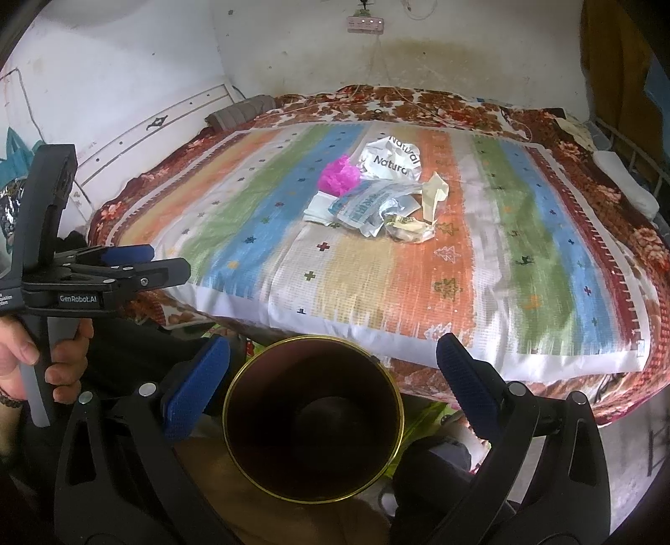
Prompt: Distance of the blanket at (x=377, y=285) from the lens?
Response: 34.8 cm

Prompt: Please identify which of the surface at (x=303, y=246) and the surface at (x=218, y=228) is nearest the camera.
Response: the surface at (x=303, y=246)

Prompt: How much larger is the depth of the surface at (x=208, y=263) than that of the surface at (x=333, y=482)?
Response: 14.8 cm

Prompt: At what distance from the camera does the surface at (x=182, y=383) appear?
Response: 7.6 cm

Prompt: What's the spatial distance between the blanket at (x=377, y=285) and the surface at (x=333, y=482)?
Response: 31.5 cm

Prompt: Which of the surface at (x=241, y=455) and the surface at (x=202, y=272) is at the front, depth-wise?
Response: the surface at (x=241, y=455)

